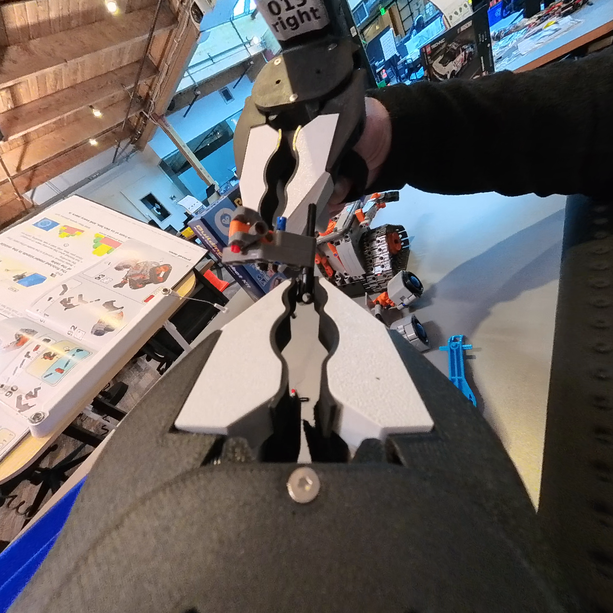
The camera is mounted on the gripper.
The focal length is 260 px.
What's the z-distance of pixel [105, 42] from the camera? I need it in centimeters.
361.5 centimeters
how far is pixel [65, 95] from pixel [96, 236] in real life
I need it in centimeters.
616.6 centimeters
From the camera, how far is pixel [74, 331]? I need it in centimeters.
32.8 centimeters
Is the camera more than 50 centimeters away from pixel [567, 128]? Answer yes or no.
no
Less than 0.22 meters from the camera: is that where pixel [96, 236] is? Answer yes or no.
no
